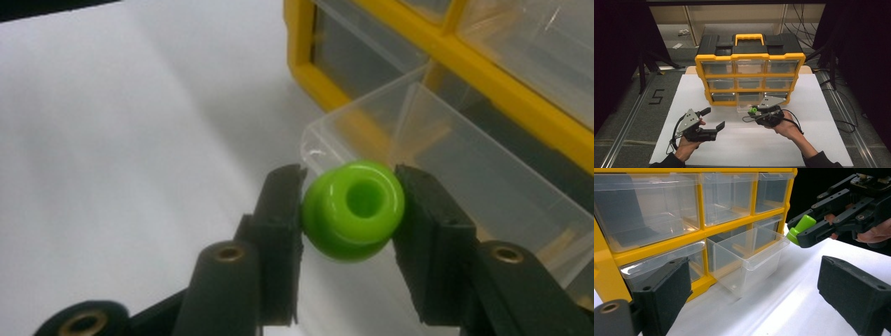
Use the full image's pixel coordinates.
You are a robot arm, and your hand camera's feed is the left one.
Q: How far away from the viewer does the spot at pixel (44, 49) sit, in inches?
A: 14.1 in
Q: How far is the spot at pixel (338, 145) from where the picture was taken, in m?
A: 0.162 m
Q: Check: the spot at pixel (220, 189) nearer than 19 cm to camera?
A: no
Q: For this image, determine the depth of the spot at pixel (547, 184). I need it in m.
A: 0.175 m
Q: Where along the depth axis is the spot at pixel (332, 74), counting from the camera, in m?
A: 0.306 m
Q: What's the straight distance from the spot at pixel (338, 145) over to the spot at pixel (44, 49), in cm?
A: 33.9 cm
